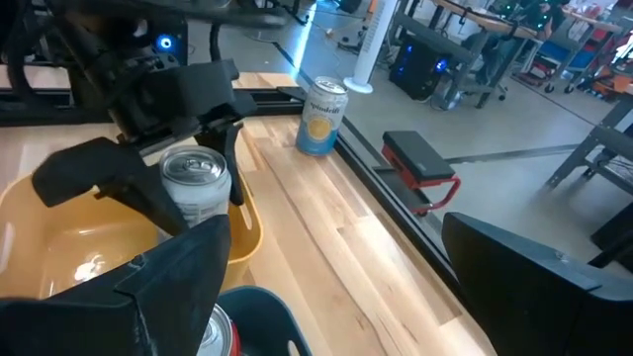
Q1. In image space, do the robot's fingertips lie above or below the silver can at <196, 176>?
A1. Below.

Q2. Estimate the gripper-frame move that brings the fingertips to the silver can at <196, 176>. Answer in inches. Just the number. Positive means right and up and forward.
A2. (-4.4, -1.5, 6.2)

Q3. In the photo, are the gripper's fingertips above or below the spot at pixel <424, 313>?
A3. Above.

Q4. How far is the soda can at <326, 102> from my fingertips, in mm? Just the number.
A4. 400

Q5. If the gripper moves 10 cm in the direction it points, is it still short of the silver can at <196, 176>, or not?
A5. Yes.

